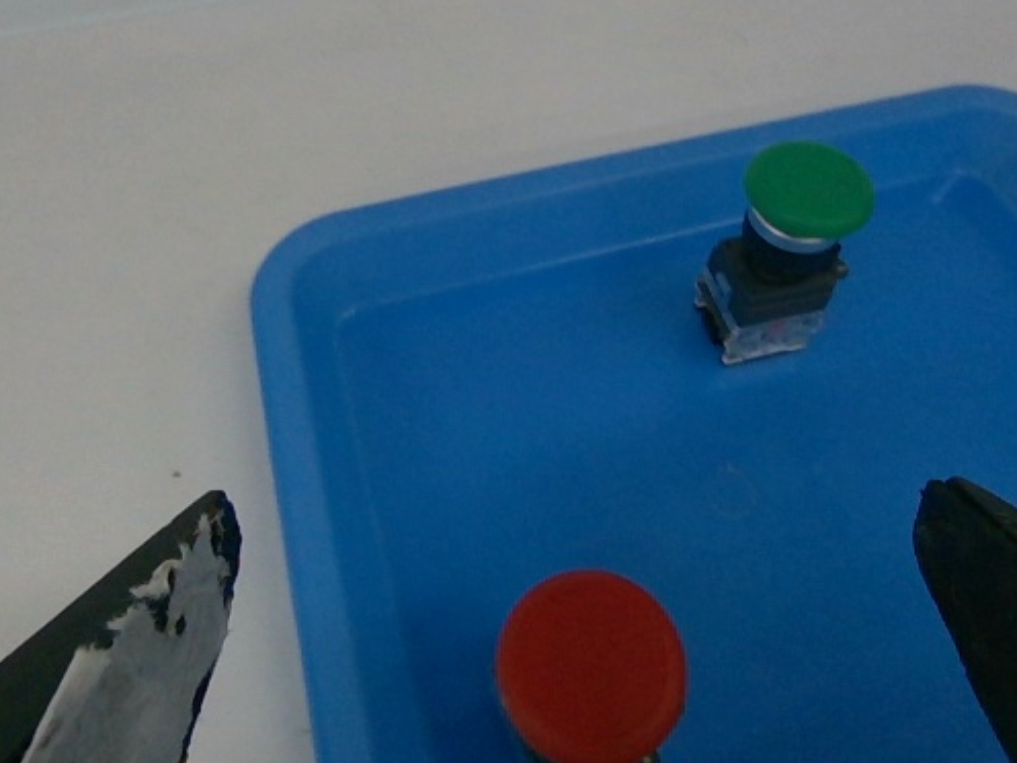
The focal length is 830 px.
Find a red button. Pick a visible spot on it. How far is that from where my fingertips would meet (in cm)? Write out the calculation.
Where the fingertips would meet: pixel (587, 522), depth ≈ 10.0 cm
Red button: pixel (591, 671), depth ≈ 16.1 cm
Ahead = object depth − fingertip depth = 16.1 − 10.0 = 6.1 cm
Right of the fingertips ≈ 0.6 cm
Down from the fingertips ≈ 4.3 cm
Total distance = √(ahead² + right² + down²) = √(6.1² + 0.6² + 4.3²) = 7.5 cm
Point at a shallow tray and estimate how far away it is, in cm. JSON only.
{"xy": [283, 353], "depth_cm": 25.8}
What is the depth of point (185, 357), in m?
0.29
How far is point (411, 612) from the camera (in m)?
0.24
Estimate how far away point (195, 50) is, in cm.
40.3
